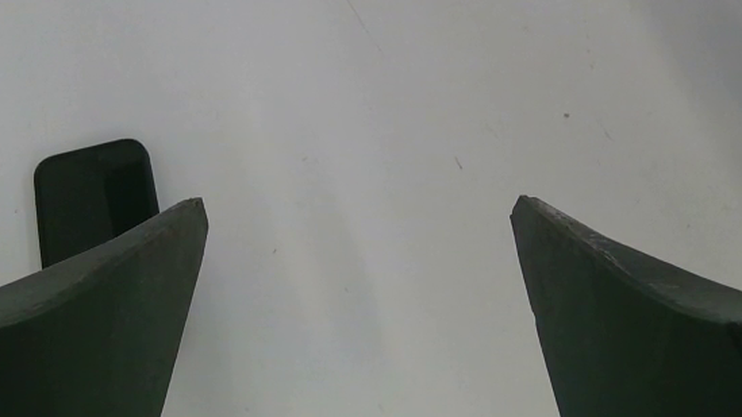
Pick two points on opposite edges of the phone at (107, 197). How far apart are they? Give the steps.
True size ~ 7.6 cm
Opposite edges: (37, 214), (154, 186)
Size in the image = sqrt((154 - 37)**2 + (214 - 186)**2) = 120 px
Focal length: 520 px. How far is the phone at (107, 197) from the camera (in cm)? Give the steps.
Depth = focal length * true size / size in the image = 520 * 7.6 / 120 = 32.9 cm
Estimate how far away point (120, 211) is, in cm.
34.9
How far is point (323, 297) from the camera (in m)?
0.353
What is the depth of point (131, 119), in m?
0.384
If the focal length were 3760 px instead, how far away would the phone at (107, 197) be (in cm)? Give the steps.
Depth = focal length * true size / size in the image = 3760 * 7.6 / 120 = 238.1 cm
